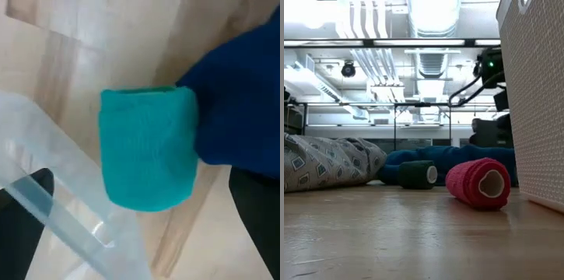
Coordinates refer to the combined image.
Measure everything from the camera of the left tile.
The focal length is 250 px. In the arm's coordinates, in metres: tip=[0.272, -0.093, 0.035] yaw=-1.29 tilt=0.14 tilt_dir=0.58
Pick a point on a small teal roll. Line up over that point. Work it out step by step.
Small teal roll: at (148, 148)
Where the gripper would land: (149, 181)
Offset right in the picture: about -0.001 m
Offset up in the picture: about 0.016 m
Picture right, in the arm's axes = (cos(yaw), sin(yaw)) = (cos(-1.29), sin(-1.29)) = (0.277, -0.961)
Picture up, in the arm's axes = (-sin(yaw), cos(yaw)) = (0.961, 0.277)
Move = offset right * picture right + offset up * picture up = -0.001 * (0.277, -0.961) + 0.016 * (0.961, 0.277) = (0.015, 0.005) m
Target = tip + move = (0.272, -0.093) + (0.015, 0.005) = (0.287, -0.088) m
Length of the move = sqrt(0.015^2 + 0.005^2) = 0.016 m
Lined up before the move (within 0.02 m)? 0.016 < 0.02, so yes
